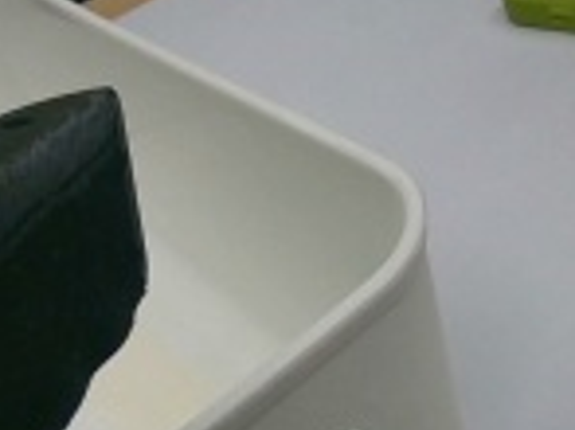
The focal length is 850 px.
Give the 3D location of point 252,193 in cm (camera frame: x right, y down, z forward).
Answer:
(-0.7, -0.5, 19.6)

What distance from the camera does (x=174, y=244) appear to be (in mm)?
265

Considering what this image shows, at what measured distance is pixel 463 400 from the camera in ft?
0.700

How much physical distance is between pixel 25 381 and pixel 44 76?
0.758ft

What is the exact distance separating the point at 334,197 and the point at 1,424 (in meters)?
0.095

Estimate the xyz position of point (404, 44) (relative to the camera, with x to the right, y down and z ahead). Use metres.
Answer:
(0.051, -0.074, 0.366)

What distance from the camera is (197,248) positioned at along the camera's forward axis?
0.248m

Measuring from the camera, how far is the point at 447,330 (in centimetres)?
23.2

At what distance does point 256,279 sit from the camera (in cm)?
22.1

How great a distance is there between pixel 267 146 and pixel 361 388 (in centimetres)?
6.4

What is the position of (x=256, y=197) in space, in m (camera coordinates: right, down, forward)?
(-0.006, -0.004, 0.195)

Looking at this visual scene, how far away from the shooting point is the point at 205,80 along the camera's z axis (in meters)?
0.185

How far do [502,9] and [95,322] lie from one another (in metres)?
0.315

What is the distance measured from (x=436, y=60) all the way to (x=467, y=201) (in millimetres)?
96

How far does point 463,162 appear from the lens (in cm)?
28.7

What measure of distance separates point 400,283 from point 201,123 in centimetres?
9.0

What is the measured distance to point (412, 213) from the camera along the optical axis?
0.128 metres

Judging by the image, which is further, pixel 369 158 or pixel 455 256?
pixel 455 256

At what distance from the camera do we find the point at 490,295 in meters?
0.237
